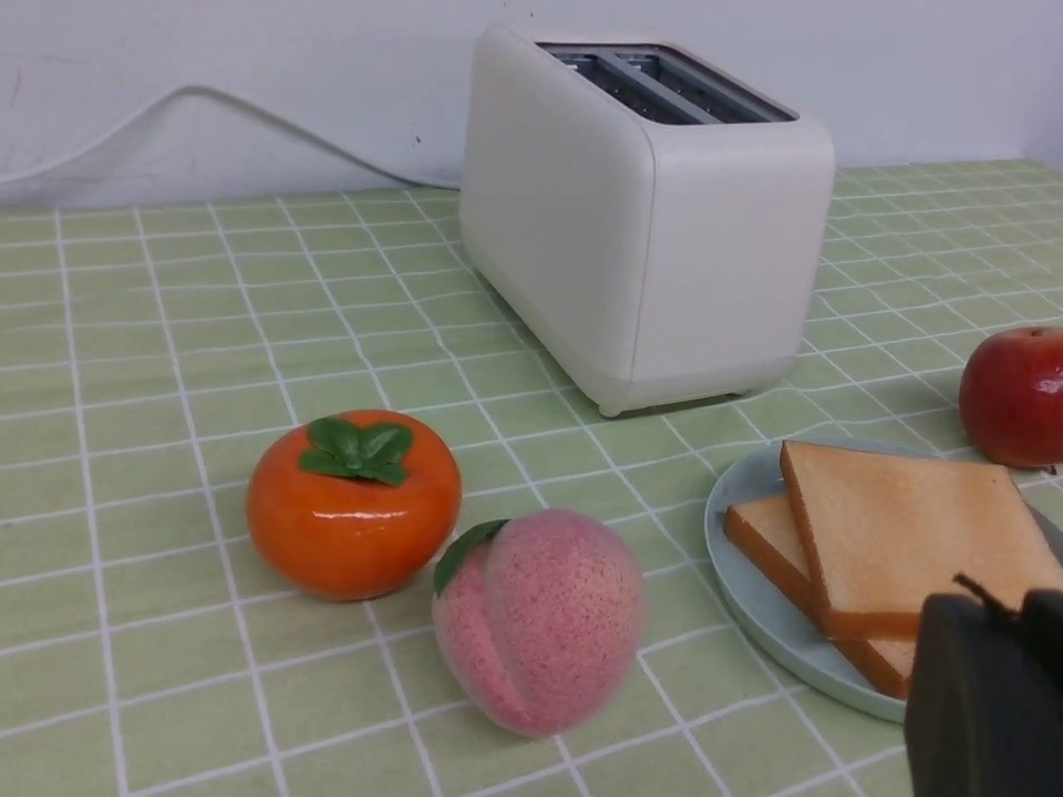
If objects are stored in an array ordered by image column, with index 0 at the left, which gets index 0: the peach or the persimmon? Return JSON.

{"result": "the persimmon"}

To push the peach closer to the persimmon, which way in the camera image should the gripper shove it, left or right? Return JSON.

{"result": "left"}

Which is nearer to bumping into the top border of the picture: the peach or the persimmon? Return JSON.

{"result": "the persimmon"}

